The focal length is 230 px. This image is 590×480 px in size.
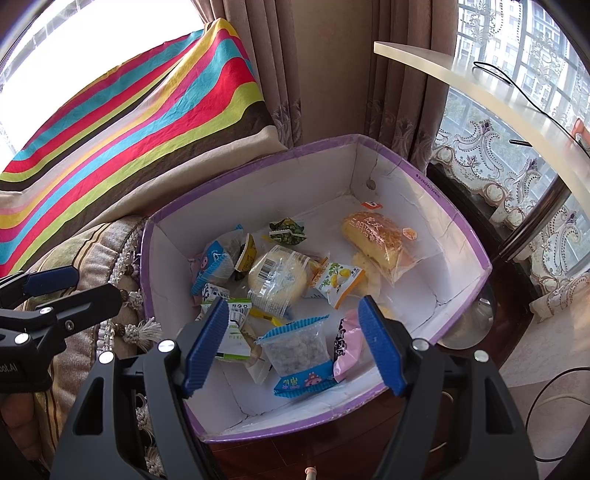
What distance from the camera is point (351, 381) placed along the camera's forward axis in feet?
0.657

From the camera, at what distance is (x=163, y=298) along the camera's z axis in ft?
0.672

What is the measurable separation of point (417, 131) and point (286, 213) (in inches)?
22.69

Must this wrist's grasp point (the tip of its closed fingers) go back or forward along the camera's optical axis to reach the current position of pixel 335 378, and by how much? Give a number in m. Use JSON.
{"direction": "forward", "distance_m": 0.076}

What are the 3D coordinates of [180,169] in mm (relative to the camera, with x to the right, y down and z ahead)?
(-132, -85, 229)

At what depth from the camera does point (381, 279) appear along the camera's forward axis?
273mm

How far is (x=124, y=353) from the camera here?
0.117 metres

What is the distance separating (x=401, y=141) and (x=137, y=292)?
773mm

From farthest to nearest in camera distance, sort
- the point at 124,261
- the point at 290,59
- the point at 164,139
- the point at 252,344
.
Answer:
the point at 290,59
the point at 164,139
the point at 252,344
the point at 124,261

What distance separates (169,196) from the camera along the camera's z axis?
237 mm

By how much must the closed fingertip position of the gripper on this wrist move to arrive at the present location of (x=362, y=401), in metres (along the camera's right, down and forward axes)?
(0.046, 0.072, -0.006)

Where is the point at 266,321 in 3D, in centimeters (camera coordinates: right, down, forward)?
(-3.3, 9.3, 25.8)

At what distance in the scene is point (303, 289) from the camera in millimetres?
263

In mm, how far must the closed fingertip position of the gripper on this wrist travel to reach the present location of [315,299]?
150

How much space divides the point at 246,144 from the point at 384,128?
0.674 metres

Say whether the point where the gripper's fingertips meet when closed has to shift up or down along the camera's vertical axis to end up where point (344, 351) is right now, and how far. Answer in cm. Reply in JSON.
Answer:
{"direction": "down", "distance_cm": 7.5}

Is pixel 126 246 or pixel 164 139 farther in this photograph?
pixel 164 139

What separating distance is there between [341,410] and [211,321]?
10.9 cm

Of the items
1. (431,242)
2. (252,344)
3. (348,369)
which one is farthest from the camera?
(431,242)

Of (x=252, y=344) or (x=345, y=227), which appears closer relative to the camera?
(x=252, y=344)

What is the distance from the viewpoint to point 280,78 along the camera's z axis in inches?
20.74

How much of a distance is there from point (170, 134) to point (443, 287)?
44.6 cm

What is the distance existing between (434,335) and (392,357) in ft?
0.378

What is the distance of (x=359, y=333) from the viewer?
8.29 inches

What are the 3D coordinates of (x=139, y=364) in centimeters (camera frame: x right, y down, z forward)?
(-5.9, 4.6, 6.3)

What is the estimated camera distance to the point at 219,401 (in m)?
0.180

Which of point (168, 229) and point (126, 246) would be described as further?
point (168, 229)
